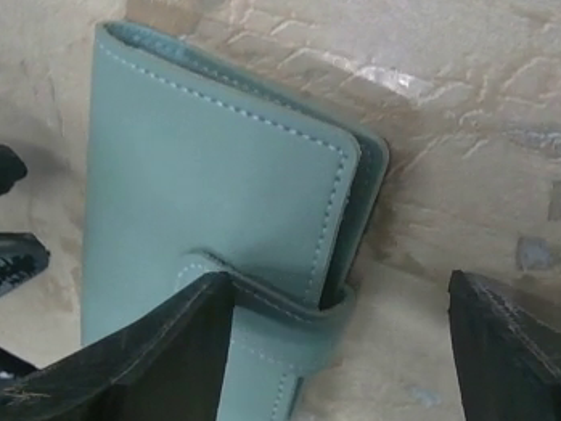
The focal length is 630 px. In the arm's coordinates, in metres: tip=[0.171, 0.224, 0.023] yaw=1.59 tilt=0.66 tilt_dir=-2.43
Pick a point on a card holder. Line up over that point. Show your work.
Card holder: pixel (222, 174)
Spot straight below the gripper: (340, 285)
Gap right in the image: about -0.025 m
Gap up in the image: about 0.027 m
Image right, in the arm's axes = (cos(yaw), sin(yaw)) = (cos(1.59), sin(1.59)) = (-0.019, 1.000)
Image up, in the arm's axes = (-sin(yaw), cos(yaw)) = (-1.000, -0.019)
Move = gap right * image right + gap up * image up = -0.025 * (-0.019, 1.000) + 0.027 * (-1.000, -0.019) = (-0.027, -0.026) m
New position = tip + move = (0.171, 0.224) + (-0.027, -0.026) = (0.144, 0.198) m
Length of the move = sqrt((-0.027)^2 + (-0.026)^2) = 0.037 m
Lined up before the move (within 0.02 m)? 0.037 >= 0.02, so no
